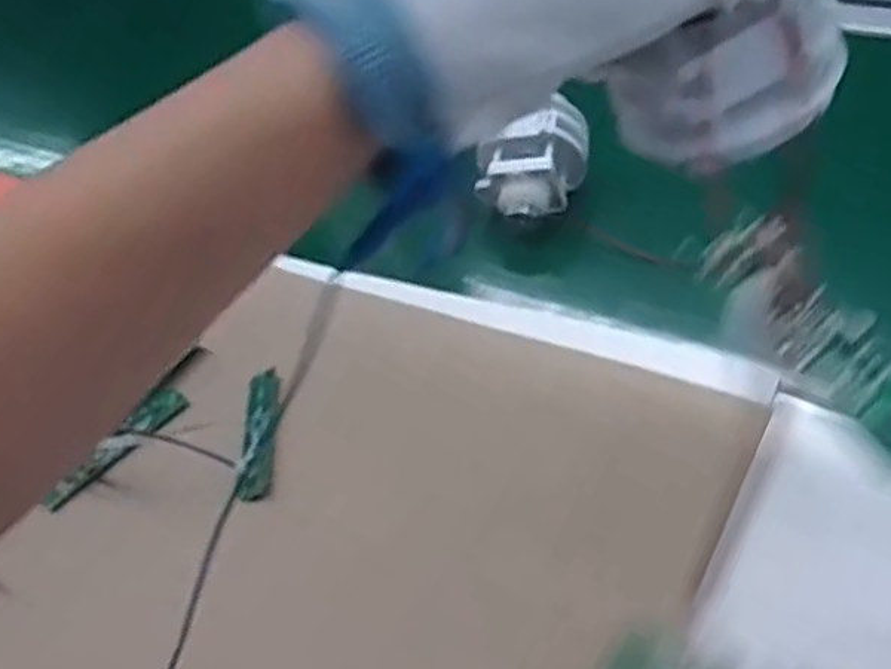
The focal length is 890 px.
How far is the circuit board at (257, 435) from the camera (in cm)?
45.8
